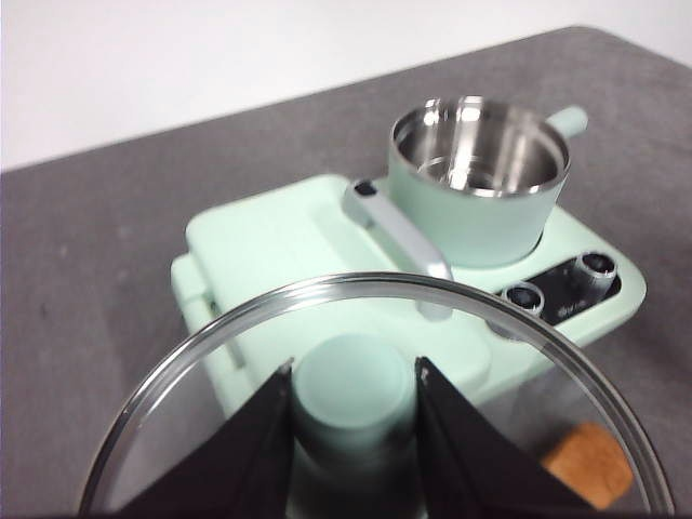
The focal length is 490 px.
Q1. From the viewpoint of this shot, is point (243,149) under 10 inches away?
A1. No

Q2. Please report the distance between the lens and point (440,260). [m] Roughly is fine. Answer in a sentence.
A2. The range from the camera to point (440,260) is 0.35 meters.

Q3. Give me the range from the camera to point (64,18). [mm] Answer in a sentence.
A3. The depth of point (64,18) is 563 millimeters.

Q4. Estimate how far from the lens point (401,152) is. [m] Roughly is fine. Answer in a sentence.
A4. The z-distance from the camera to point (401,152) is 0.45 meters.

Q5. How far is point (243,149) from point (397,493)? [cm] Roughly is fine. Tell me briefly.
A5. Straight-line distance, point (243,149) to point (397,493): 62 centimeters.

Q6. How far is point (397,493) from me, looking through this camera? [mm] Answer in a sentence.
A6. The distance from the camera to point (397,493) is 112 millimeters.

